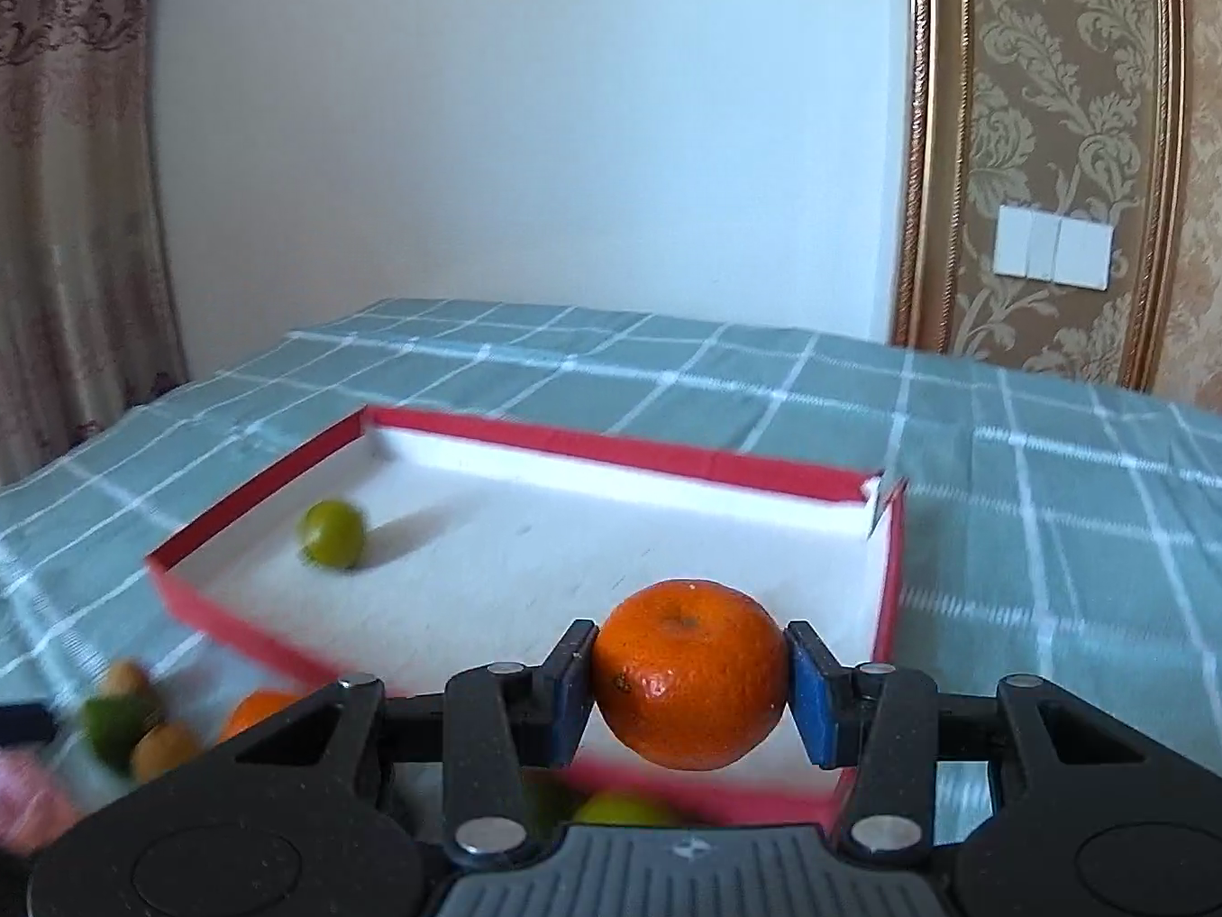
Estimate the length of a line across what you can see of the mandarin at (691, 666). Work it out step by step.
Physical size ~ 3.8 cm
Edge pixels: (691, 579), (691, 771)
Size in the image = 771 - 579 = 192 px
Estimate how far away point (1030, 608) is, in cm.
28.1
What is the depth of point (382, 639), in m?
0.255
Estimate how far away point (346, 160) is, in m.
0.832
